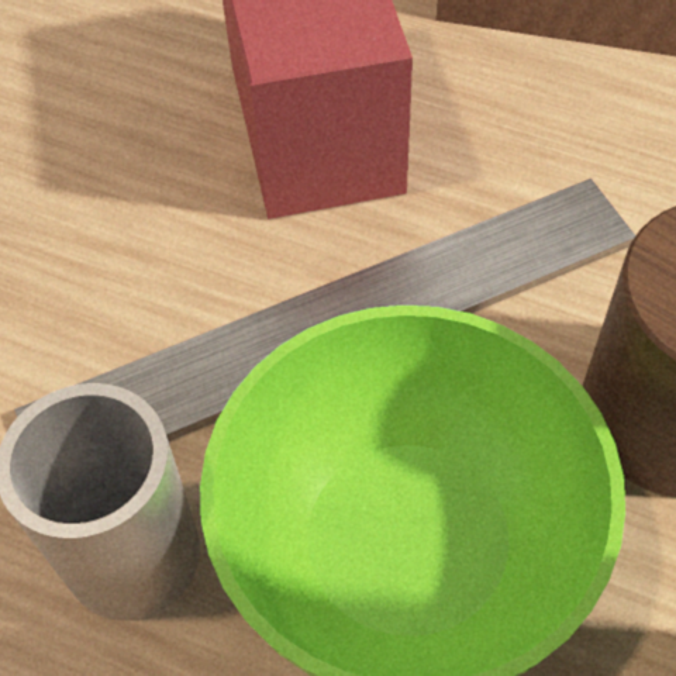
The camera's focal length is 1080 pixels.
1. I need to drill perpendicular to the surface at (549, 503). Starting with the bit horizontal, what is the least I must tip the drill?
42°
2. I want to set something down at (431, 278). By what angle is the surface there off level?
0°
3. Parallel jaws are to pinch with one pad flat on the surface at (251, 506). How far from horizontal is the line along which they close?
31°
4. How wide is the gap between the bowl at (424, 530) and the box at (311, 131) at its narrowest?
63 mm
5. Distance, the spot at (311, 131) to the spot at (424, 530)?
115 mm
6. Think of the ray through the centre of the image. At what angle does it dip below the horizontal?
58°
